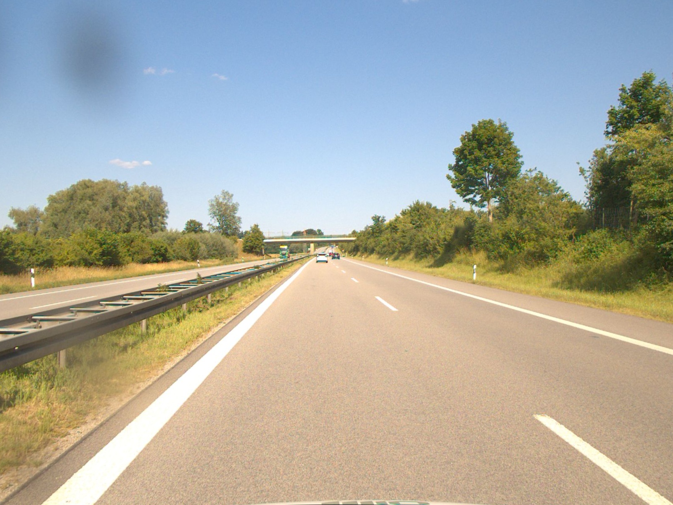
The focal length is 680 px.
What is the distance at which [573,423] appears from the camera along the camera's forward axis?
241 inches

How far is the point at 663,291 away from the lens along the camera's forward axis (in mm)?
23509

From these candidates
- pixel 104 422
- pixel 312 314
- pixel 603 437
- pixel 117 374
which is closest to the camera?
pixel 603 437

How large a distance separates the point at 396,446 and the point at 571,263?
100ft

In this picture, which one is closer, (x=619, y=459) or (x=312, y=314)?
(x=619, y=459)

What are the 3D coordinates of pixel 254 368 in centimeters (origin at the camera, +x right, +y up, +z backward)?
(-108, -145, -897)

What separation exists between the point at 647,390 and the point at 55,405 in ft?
20.9

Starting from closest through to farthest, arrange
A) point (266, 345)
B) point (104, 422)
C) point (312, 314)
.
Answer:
point (104, 422) → point (266, 345) → point (312, 314)

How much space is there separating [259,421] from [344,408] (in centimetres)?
99

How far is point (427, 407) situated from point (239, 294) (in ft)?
55.7

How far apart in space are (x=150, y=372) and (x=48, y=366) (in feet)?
4.24

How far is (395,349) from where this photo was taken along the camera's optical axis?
10721mm

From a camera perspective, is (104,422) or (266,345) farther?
(266,345)

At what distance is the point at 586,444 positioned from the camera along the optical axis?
5523 millimetres

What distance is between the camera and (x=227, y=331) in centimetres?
1301

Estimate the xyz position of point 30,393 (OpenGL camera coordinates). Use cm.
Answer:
(-299, -132, -667)

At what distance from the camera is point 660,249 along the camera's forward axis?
81.6ft

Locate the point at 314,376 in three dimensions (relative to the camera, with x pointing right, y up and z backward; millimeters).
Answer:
(-272, -1464, -8399)

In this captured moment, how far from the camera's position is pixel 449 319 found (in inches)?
627

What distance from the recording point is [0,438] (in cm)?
552

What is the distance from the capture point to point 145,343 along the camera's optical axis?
10.8 m

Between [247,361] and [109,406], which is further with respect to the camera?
[247,361]

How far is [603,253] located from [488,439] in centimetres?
2926
